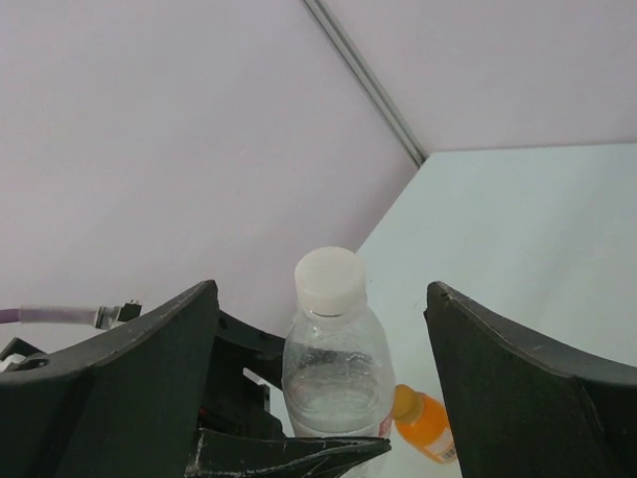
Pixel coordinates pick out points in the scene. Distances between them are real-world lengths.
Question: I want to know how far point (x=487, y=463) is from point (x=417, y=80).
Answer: ~34.5 inches

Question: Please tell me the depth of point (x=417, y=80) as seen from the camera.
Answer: ~33.9 inches

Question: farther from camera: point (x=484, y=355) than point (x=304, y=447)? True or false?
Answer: false

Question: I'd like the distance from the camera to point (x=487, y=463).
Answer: ~3.6 inches

